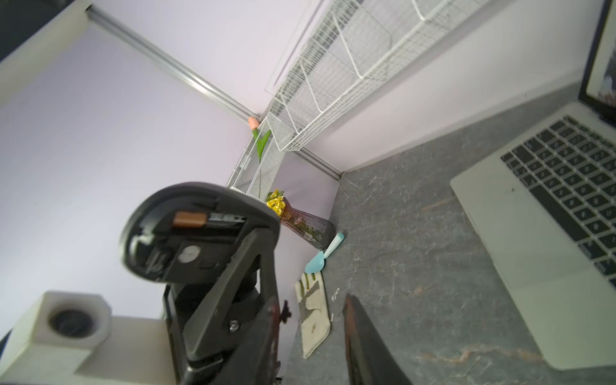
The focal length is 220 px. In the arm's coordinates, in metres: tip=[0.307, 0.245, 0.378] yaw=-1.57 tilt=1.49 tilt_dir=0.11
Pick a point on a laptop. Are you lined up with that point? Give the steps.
Laptop: pixel (535, 195)
Spot straight below the gripper: below the image
Offset right in the image ≈ 0.128 m
Offset up in the image ≈ 0.224 m
Image right, in the arm's axes = (cos(yaw), sin(yaw)) = (cos(-1.57), sin(-1.57)) = (0.001, -1.000)
Image up, in the arm's axes = (-sin(yaw), cos(yaw)) = (1.000, 0.001)
Move = offset right × image right + offset up × image up = 0.128 × (0.001, -1.000) + 0.224 × (1.000, 0.001) = (0.224, -0.128) m
Goal = tip + move = (0.307, 0.245) + (0.224, -0.128) = (0.531, 0.117) m
Length of the move = √(0.224² + (-0.128)²) = 0.258 m
Lined up (within 0.02 m)? 0.258 ≥ 0.02, so no
